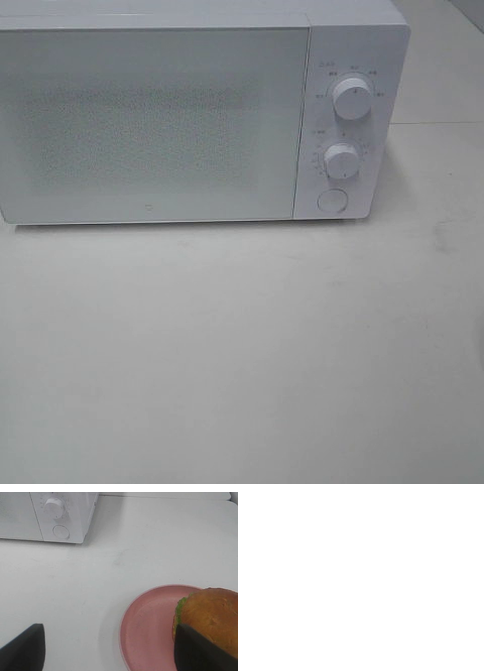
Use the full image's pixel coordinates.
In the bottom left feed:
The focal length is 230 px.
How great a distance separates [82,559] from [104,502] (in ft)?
0.794

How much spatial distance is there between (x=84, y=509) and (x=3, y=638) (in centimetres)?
30.3

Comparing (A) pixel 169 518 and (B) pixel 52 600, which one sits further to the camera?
(A) pixel 169 518

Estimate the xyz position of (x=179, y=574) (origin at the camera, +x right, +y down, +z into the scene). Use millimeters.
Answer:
(125, -15, 482)

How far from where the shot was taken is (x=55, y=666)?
13.80 inches

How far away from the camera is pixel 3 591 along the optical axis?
1.465ft

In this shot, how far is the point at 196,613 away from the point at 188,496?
1.605ft

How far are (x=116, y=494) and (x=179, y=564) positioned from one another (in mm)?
331

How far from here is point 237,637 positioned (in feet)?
0.916

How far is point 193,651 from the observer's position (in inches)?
3.92

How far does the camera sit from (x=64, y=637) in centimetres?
38.3

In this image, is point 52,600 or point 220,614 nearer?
point 220,614

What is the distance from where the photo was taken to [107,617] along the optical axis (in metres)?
0.408

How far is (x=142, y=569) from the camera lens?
0.489m

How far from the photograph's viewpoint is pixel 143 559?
51.1 centimetres

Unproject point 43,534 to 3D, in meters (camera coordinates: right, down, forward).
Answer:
(-0.170, -0.105, 0.514)

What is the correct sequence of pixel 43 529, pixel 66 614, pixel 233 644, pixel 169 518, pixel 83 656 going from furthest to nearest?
pixel 169 518
pixel 43 529
pixel 66 614
pixel 83 656
pixel 233 644

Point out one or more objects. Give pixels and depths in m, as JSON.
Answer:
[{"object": "burger", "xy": [217, 618], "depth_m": 0.295}]
